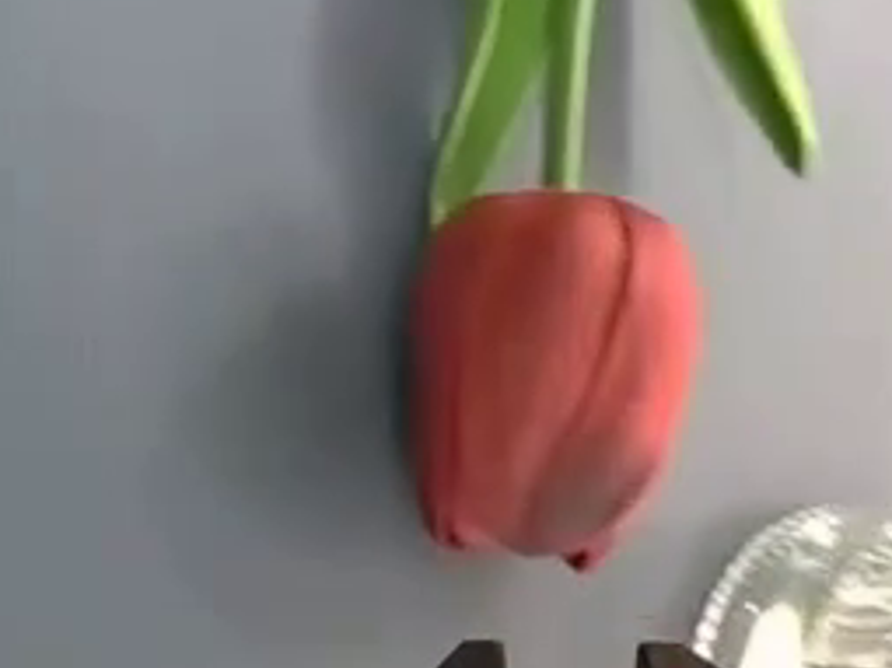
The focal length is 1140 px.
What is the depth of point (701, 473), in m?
0.173
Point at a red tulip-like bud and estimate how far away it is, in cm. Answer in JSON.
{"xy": [557, 285], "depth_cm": 12.2}
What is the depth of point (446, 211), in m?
0.141
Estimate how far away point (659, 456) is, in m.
0.128
